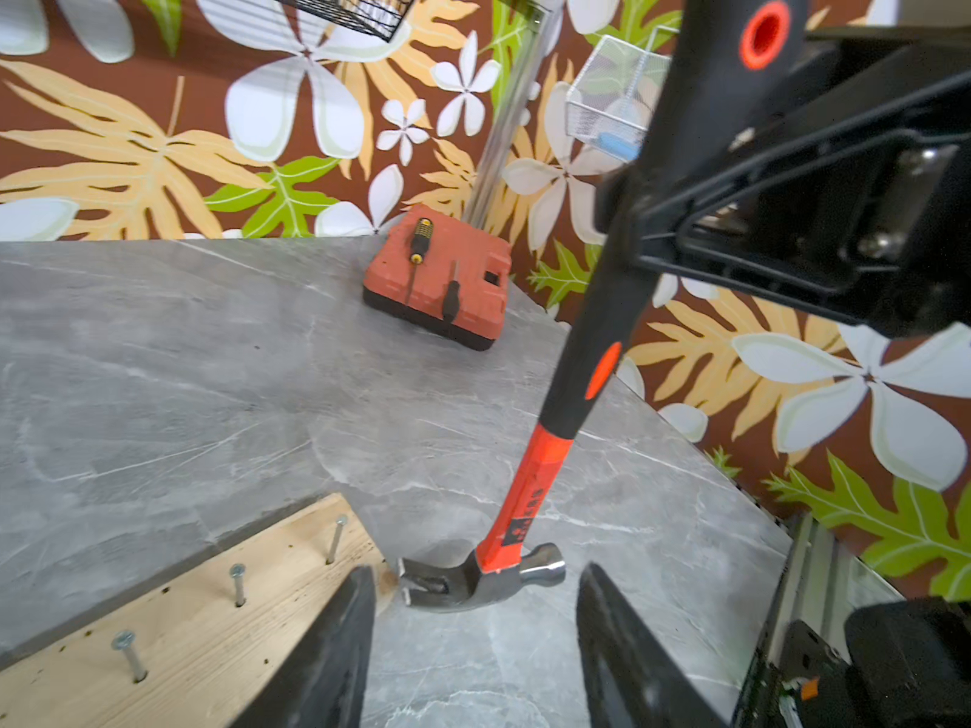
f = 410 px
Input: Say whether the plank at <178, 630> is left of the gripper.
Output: Yes.
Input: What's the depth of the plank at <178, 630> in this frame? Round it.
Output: Somewhere near 0.22m.
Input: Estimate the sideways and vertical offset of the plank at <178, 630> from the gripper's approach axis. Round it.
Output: It's 0.16m left and 0.13m down.
